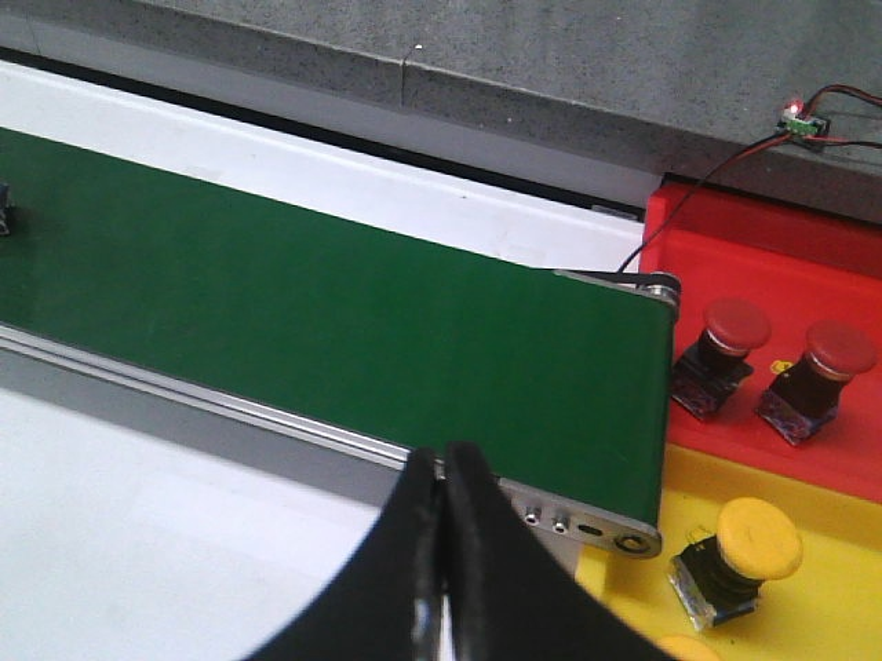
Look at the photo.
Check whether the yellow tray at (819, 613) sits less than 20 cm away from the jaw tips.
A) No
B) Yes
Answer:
A
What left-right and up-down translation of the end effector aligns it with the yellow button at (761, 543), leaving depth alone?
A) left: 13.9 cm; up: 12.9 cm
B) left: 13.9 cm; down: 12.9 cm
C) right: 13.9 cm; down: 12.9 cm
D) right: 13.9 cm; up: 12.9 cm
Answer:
C
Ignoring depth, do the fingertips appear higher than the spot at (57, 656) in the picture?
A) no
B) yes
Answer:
B
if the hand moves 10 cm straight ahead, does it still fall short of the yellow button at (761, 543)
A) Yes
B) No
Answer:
A
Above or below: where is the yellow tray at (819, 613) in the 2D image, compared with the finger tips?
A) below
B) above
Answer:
A
